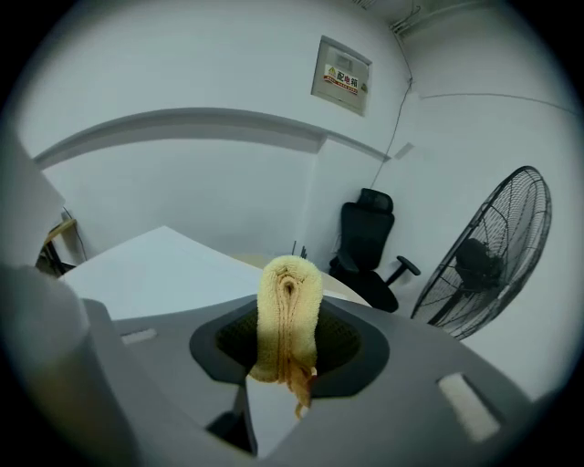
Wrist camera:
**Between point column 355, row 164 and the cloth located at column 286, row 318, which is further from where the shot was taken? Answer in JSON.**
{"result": "point column 355, row 164"}

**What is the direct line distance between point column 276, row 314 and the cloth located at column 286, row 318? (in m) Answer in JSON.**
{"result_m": 0.009}

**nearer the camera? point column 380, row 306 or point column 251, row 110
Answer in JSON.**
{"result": "point column 251, row 110"}

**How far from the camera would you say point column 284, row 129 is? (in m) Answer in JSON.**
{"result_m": 0.846}

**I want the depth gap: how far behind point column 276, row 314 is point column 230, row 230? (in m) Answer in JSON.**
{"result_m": 0.976}

